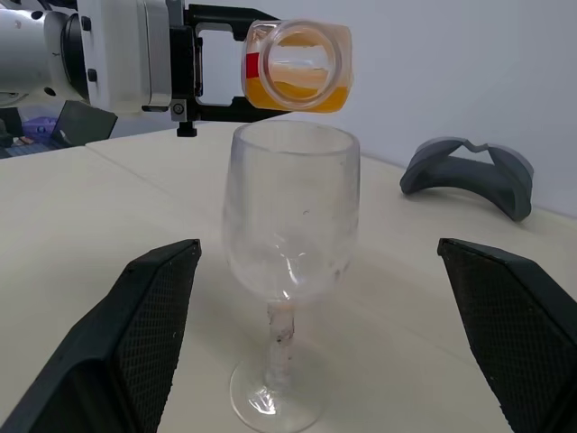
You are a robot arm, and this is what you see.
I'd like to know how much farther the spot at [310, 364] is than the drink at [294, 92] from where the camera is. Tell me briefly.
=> Close to 9.9cm.
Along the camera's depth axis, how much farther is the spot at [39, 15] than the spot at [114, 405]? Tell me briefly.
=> Just about 12.8cm.
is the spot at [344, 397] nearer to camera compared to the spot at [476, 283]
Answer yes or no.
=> No
